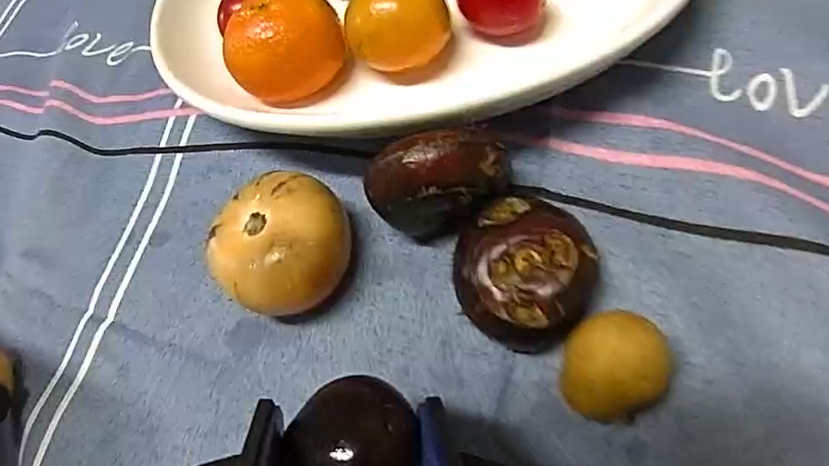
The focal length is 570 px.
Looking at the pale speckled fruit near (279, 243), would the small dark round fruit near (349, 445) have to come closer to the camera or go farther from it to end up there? farther
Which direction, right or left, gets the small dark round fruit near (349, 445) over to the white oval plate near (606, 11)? right
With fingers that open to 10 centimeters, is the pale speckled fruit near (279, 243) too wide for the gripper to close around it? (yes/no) no
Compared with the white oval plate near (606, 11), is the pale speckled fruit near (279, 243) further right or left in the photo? left
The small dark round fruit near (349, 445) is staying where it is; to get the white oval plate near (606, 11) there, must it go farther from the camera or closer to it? closer
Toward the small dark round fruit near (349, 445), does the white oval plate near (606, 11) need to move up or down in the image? down
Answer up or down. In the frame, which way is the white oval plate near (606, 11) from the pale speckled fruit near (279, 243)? up
